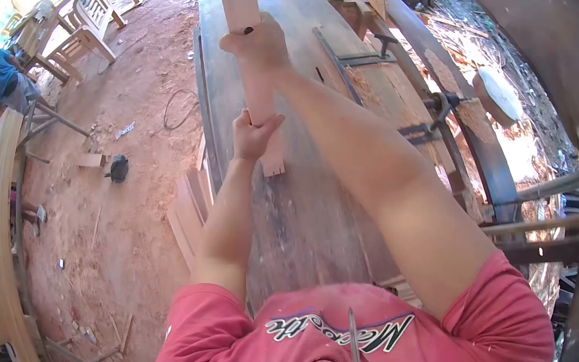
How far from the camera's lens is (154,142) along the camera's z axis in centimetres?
153.4

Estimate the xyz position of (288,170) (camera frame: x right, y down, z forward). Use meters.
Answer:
(-0.002, -0.028, 0.634)

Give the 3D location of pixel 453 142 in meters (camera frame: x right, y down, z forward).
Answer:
(0.682, -0.164, 0.805)

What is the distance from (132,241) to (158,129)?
84.2 centimetres

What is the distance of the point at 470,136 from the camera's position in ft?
2.641

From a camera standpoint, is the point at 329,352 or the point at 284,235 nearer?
the point at 329,352

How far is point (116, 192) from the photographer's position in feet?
4.724

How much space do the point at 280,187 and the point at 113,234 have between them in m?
1.513

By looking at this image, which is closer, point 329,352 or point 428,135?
point 329,352

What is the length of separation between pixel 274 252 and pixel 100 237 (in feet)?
5.264

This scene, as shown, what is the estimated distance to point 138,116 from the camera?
158.4 cm

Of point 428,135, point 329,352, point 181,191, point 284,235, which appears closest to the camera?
point 329,352

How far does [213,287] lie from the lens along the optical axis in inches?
11.29

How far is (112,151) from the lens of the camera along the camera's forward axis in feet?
4.952

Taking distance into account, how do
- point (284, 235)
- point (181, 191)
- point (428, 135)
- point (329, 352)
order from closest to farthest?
point (329, 352) < point (284, 235) < point (428, 135) < point (181, 191)

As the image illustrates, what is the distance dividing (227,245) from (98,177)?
1.784m

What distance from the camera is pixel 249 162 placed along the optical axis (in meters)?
0.473

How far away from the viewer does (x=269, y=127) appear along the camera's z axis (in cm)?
46.8

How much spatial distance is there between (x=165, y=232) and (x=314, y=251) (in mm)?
1199

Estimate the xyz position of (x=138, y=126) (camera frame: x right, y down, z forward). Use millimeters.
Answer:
(-1185, -443, 1559)

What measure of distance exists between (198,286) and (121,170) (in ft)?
5.385

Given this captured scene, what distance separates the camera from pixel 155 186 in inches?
57.09
